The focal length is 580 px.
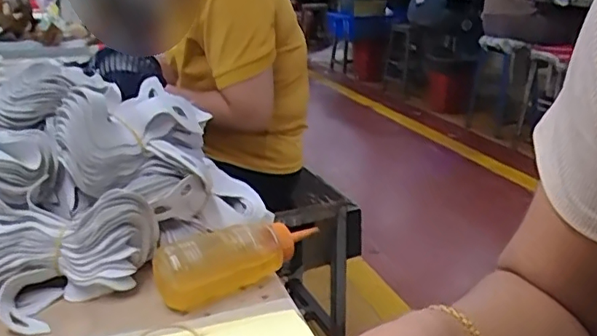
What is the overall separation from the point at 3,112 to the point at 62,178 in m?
0.083

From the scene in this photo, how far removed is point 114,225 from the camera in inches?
17.85

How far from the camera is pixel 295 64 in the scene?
1125 millimetres

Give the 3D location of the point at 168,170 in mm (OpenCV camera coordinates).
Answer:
(-112, 2, 498)

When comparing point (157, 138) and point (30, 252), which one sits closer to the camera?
point (30, 252)

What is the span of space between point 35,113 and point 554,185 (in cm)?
44.1

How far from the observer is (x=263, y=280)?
1.581 ft

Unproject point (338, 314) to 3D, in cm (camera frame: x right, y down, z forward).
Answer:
(9.6, 35.0, 137.7)

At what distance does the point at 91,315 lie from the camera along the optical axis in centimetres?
44.5

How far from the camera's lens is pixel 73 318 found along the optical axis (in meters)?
0.441

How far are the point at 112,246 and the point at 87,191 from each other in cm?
6.8

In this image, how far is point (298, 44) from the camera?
3.722ft

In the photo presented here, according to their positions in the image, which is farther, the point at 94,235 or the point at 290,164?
the point at 290,164

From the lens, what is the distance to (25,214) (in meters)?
0.460

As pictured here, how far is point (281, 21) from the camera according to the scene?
105.6 centimetres

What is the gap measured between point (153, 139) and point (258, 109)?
0.500 meters

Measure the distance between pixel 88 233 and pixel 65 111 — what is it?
102 mm

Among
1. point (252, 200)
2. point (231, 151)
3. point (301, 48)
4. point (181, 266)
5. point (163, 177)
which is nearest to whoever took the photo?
point (181, 266)

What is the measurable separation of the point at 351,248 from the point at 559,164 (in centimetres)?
105.0

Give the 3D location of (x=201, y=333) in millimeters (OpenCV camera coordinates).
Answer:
(-71, 121, 421)

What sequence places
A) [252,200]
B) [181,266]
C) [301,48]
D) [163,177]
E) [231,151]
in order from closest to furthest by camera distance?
[181,266]
[163,177]
[252,200]
[231,151]
[301,48]

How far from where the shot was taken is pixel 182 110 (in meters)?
0.528
